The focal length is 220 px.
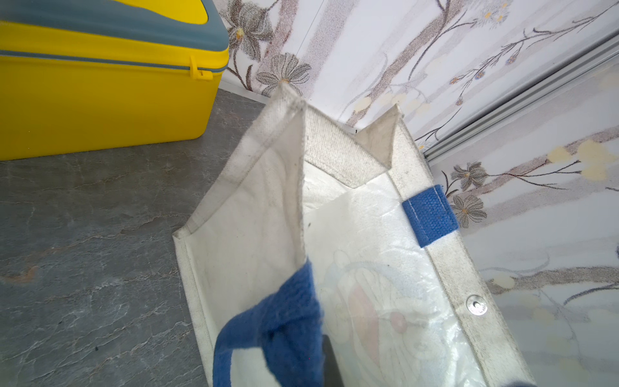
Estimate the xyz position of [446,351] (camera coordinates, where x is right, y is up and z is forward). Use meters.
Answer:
(0.111, -0.126, 0.180)

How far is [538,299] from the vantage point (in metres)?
0.551

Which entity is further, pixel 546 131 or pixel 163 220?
pixel 546 131

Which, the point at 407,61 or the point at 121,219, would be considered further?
the point at 407,61

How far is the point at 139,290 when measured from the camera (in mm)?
213

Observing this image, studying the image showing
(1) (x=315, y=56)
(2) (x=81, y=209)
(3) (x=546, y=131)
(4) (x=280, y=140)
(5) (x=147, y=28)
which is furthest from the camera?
(3) (x=546, y=131)

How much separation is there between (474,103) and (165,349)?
811mm

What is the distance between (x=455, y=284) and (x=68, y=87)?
0.336 meters

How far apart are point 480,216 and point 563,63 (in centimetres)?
39.7

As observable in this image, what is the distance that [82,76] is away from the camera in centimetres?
15.5

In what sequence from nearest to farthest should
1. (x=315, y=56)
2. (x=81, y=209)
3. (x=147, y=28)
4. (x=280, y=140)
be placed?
1. (x=280, y=140)
2. (x=147, y=28)
3. (x=81, y=209)
4. (x=315, y=56)

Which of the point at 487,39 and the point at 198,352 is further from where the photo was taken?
the point at 487,39

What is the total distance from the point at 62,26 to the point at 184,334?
252mm

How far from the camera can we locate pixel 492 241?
632 millimetres

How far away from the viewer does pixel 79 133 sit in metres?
0.196

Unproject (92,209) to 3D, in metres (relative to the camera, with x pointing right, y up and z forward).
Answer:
(-0.216, -0.017, 0.210)

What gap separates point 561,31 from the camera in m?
0.439

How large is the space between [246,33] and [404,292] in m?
0.380

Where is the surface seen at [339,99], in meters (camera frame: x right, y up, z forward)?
(0.058, 0.194, 0.486)

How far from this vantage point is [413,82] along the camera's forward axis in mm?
497

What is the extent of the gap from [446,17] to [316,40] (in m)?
0.236

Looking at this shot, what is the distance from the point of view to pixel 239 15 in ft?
0.987

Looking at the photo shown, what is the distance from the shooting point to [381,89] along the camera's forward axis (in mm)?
496
